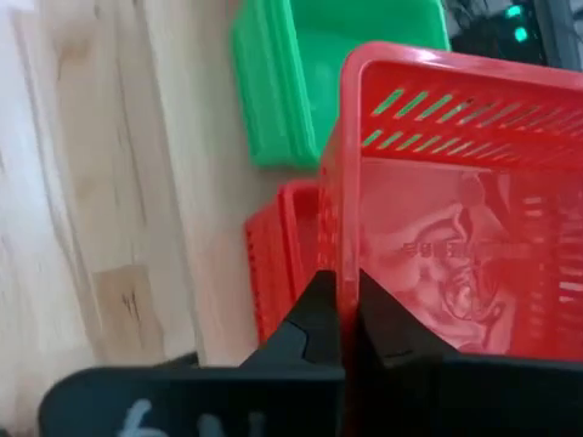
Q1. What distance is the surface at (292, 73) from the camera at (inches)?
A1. About 8.1 inches

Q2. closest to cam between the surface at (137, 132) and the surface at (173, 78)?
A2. The surface at (173, 78)

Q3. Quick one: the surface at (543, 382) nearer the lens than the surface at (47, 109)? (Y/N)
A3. Y

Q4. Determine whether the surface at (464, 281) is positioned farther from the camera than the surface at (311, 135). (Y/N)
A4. N

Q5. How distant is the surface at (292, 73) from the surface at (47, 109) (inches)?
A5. About 8.9 inches

